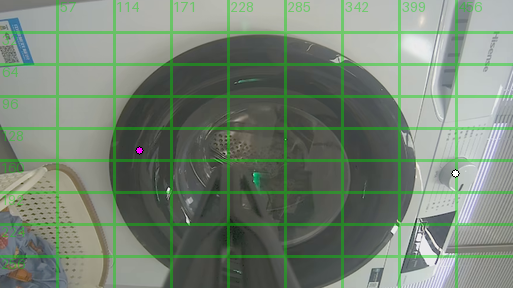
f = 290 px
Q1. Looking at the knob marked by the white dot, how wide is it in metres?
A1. 0.051

